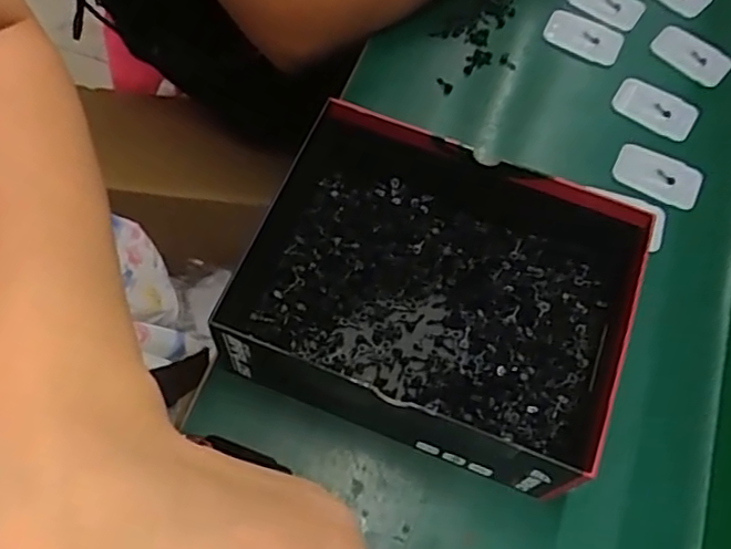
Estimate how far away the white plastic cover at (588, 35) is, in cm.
65.2
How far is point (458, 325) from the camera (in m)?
0.434
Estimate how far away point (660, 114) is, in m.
0.616
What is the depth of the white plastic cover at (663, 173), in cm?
58.3
